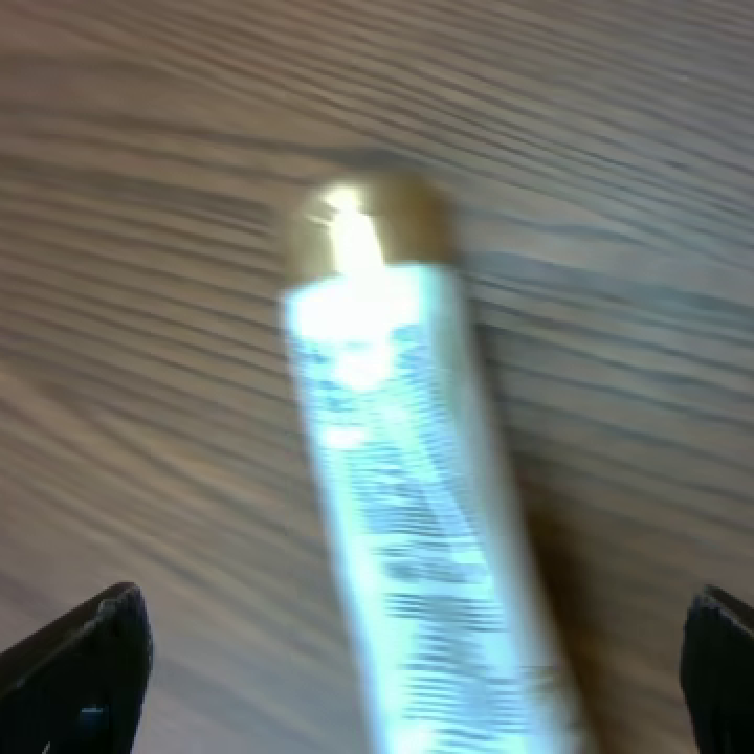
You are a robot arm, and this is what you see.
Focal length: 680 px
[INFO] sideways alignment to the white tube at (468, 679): Right 15 millimetres
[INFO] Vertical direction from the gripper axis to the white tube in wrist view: Down
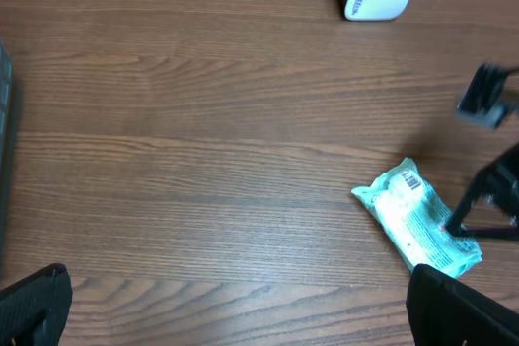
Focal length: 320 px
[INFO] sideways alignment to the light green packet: Right 175 millimetres
